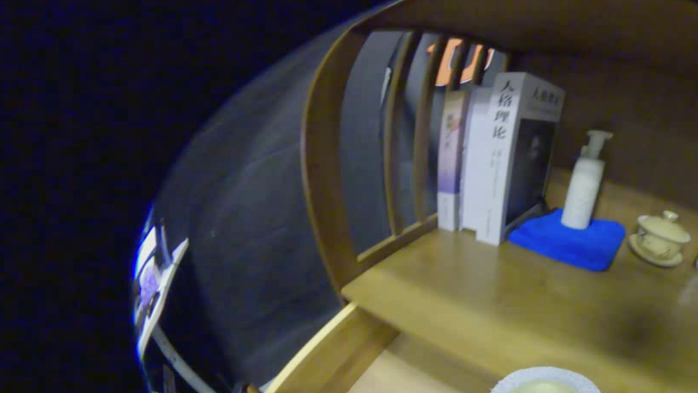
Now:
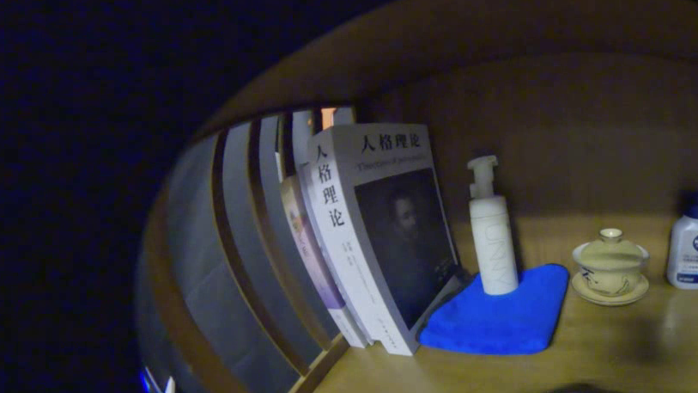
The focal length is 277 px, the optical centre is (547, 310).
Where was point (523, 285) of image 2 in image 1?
[592, 227]
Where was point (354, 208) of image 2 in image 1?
[515, 131]
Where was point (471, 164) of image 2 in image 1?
[591, 132]
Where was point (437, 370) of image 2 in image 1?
[516, 261]
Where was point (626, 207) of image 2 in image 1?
[685, 202]
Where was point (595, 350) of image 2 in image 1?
[632, 287]
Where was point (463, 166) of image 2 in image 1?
[583, 131]
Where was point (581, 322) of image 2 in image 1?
[627, 266]
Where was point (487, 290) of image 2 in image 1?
[564, 221]
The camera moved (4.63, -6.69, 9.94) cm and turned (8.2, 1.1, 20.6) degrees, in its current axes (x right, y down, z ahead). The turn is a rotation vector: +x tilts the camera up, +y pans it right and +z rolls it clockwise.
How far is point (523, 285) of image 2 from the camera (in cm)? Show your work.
In image 1: (592, 227)
Lens distortion: too large to triangulate
Depth by eye ≈ 32.6 cm
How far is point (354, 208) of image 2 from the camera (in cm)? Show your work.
In image 1: (515, 131)
Lens distortion: too large to triangulate
Depth by eye ≈ 16.9 cm
